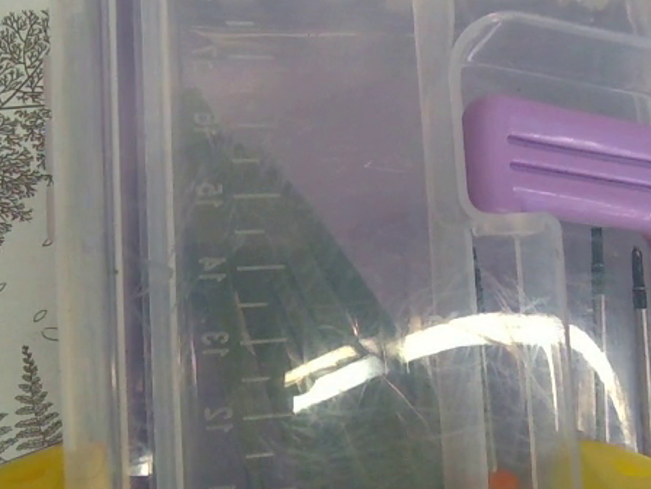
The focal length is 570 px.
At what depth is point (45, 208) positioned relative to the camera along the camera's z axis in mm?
182

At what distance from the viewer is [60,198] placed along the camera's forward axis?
171mm

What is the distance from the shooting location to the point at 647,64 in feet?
0.84

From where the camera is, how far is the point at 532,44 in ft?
0.80

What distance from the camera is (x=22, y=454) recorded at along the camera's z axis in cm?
17.3

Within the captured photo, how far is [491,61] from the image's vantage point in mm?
234

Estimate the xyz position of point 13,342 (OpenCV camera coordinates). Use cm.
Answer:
(-9.9, 3.1, 17.6)

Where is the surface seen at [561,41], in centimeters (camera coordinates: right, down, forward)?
(10.2, -8.7, 24.6)

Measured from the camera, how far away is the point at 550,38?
0.806 ft

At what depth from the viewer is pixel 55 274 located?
0.586 feet

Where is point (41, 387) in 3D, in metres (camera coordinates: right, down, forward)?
(-0.090, 0.046, 0.177)

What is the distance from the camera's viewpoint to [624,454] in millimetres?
83
